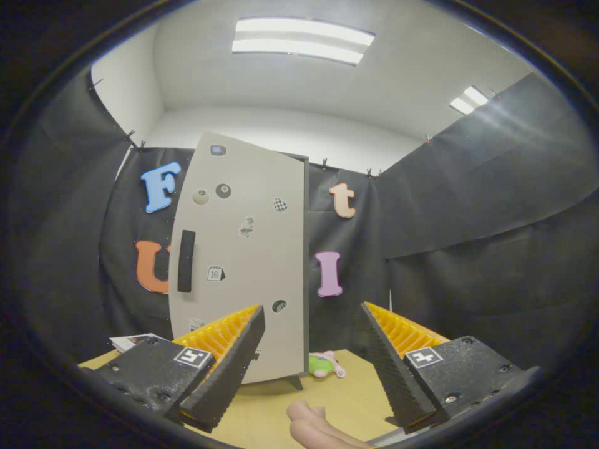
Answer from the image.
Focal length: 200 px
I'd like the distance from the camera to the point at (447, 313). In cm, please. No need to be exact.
75 centimeters
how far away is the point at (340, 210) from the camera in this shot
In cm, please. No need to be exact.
133 centimeters
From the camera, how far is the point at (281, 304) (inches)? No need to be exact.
18 inches
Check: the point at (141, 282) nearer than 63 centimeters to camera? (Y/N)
N
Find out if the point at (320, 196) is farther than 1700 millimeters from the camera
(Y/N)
N
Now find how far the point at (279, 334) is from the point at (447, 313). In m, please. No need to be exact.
0.90 meters
